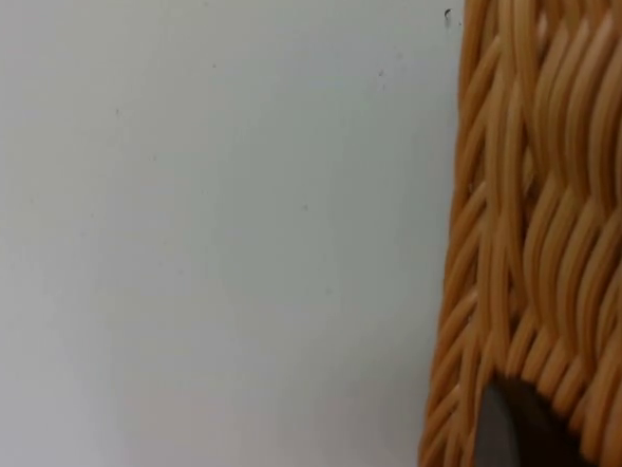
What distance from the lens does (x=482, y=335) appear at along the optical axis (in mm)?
131

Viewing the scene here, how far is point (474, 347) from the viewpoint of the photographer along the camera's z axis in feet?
0.440

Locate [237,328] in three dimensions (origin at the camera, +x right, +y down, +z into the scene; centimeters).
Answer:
(-2.1, 2.7, 18.7)

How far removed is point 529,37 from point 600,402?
0.060m

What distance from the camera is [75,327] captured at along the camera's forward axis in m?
0.183

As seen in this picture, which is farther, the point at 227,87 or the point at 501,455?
the point at 227,87

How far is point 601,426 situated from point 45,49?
0.493 ft

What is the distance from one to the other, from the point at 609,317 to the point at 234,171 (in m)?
0.104

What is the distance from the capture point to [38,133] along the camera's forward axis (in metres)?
0.169

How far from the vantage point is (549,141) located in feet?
0.358

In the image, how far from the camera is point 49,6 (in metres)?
0.164

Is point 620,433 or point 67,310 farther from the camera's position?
point 67,310

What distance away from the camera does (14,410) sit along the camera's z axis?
0.594 ft

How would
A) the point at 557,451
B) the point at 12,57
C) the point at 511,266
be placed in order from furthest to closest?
the point at 12,57
the point at 511,266
the point at 557,451

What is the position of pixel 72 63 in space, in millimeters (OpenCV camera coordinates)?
(-61, -44, 169)

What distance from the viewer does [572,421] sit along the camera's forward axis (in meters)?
0.109

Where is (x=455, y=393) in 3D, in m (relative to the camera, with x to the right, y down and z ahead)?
(0.032, 0.036, 0.145)

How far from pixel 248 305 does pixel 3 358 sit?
6.7cm

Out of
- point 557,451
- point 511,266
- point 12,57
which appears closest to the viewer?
point 557,451

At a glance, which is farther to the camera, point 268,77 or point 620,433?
point 268,77

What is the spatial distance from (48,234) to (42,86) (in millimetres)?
39

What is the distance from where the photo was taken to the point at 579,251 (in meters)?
0.106
